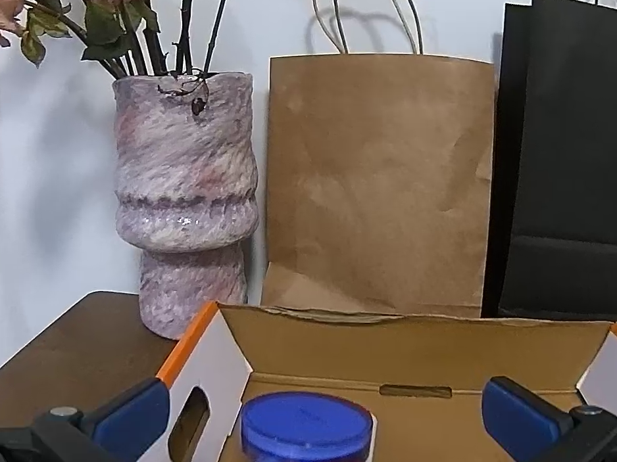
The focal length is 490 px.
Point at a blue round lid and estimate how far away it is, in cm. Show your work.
Position in the image: (305, 428)
Edge pixels: (241, 428), (371, 428)
Apparent size = 371 - 241 = 130 px
True size ≈ 6.4 cm
Distance = focal length * true size / apparent size = 490 * 6.4 / 130 = 24.1 cm
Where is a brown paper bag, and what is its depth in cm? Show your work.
Position in the image: (379, 143)
Edge pixels: (268, 133), (491, 144)
Apparent size = sqrt((491 - 268)^2 + (144 - 133)^2) = 223 px
True size ≈ 20.2 cm
Distance = focal length * true size / apparent size = 490 * 20.2 / 223 = 44.4 cm
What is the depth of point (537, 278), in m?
0.379
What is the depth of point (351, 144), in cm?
41.6
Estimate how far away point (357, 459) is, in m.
0.219
